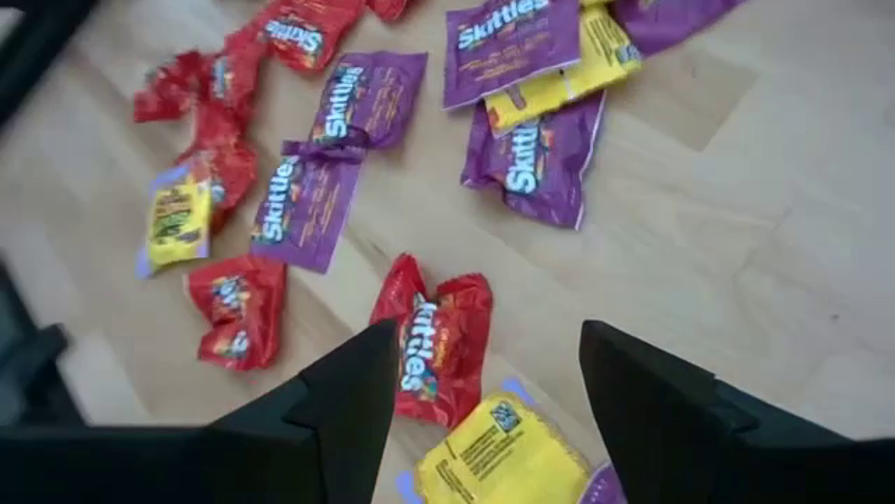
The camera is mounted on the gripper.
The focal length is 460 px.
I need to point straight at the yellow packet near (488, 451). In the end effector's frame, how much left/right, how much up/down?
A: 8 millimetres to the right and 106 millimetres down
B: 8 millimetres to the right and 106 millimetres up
A

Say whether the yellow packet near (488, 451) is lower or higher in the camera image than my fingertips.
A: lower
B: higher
A

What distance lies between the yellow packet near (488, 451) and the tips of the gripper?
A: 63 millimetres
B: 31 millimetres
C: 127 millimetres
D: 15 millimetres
C

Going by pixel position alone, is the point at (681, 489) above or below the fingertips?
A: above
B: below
B

